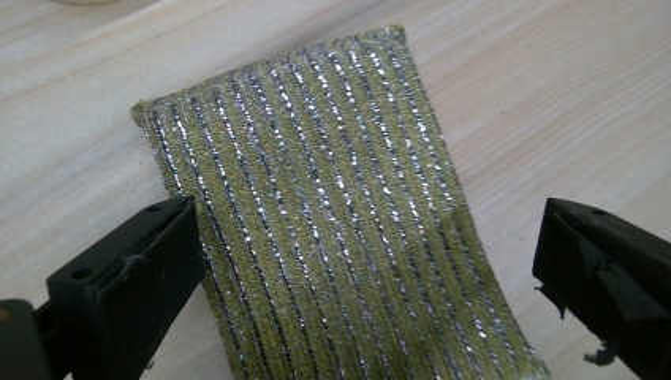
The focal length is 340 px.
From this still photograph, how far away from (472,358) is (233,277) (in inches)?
3.24

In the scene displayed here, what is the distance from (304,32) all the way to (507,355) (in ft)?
0.44

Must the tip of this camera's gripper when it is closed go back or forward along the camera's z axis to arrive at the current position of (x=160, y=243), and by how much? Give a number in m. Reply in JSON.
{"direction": "back", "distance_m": 0.042}

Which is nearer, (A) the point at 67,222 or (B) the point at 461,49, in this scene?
(A) the point at 67,222

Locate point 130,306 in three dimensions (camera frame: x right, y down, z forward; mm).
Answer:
(-38, 21, 63)

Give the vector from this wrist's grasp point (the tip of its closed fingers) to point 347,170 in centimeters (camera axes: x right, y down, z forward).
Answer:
(-0.6, -1.4, 0.4)

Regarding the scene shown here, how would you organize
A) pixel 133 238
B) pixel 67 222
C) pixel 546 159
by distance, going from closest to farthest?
pixel 133 238
pixel 67 222
pixel 546 159

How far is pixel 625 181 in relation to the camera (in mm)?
137

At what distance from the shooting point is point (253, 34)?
0.12m

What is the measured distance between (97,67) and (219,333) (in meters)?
0.10

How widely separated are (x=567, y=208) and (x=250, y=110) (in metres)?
0.10

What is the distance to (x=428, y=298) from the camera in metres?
0.11

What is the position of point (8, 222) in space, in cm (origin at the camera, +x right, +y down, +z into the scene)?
(-10.2, 1.0, 10.6)

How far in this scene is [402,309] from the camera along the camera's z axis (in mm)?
113

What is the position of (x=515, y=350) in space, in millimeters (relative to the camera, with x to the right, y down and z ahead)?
(60, 54, 115)

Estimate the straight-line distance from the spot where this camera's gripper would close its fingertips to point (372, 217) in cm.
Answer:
0.4

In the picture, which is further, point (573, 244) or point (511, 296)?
point (511, 296)

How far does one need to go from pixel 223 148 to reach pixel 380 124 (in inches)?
2.13

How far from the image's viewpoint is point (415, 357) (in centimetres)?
11.1

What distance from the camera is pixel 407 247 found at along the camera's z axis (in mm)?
116

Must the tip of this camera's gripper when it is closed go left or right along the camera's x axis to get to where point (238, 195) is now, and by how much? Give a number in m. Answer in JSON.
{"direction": "left", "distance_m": 0.041}

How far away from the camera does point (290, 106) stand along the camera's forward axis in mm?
117

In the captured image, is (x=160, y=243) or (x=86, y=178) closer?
(x=160, y=243)

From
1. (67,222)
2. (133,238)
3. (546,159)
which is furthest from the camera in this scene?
(546,159)

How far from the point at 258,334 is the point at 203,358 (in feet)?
0.07

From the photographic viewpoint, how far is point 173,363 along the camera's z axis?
0.11m

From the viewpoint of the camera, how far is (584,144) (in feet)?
0.45
